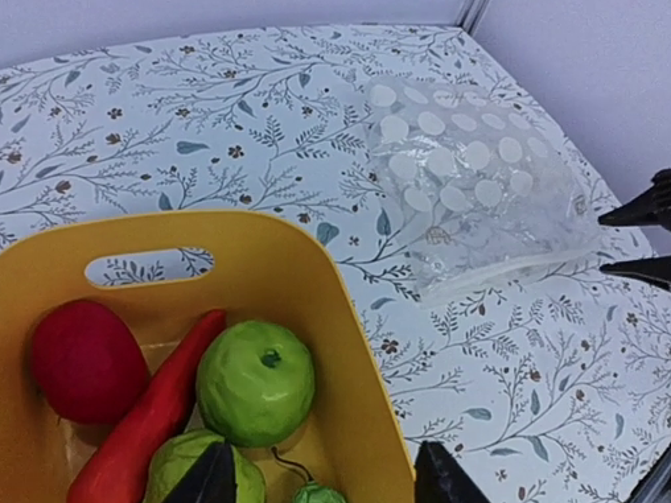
Which direction, right or left from the camera's perspective, does the green apple travel if someone pushes it directly away from the red round fruit near (87,359)?
right
An instruction says 'move ___ from the red chili near (151,419) to reach the green apple' in the camera's view. Which word would make it wrong, right or left?
left
Suppose the red chili near (151,419) gets bumped leftward in the photo. Does that move it toward the centre?
no
